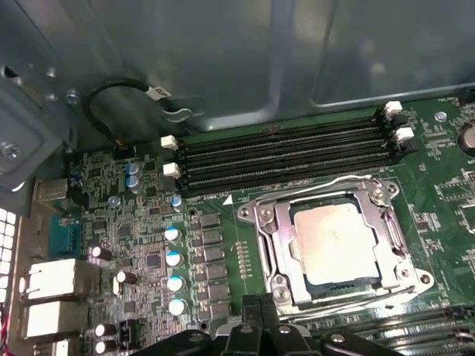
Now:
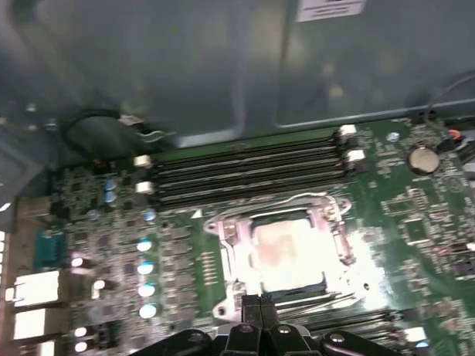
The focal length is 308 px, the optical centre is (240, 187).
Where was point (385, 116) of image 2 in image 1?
[430, 94]
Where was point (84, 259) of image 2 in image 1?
[103, 249]
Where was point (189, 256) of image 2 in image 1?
[220, 247]
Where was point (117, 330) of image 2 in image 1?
[140, 330]
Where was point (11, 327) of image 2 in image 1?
[24, 322]
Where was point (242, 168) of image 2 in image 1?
[276, 150]
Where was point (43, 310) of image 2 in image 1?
[57, 304]
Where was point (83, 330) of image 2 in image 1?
[103, 328]
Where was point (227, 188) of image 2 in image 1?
[261, 171]
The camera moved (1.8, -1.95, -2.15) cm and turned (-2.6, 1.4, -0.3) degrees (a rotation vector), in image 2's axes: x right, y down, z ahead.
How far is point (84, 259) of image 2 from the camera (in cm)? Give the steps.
In image 1: (103, 249)
Lens distortion: small
Corrected for the turn = (103, 249) rotated by (2.6, -1.4, 0.3) degrees = (95, 234)
Disparity in y = 234 - 259 = -25 px
Pixels from centre = 234 - 187 = 47 px
Depth = (focal length · move down - pixels from centre · move ahead) / disparity = (308 · (-1.95) - 47 · (-2.15)) / (-25) = (-600.6 - (-101.05)) / (-25) = -499.55 / (-25) = 20.0 cm
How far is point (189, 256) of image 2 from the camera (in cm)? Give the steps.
In image 1: (220, 247)
Lens distortion: small
Corrected for the turn = (220, 247) rotated by (2.6, -1.4, 0.3) degrees = (212, 233)
Disparity in x = 212 - 189 = 23 px
Pixels from centre = 212 - 240 = -28 px
Depth = (focal length · move right - pixels from centre · move ahead) / disparity = (308 · 1.8 - (-28) · (-2.15)) / 23 = (554.4 - 60.2) / 23 = 494.2 / 23 = 21.5 cm
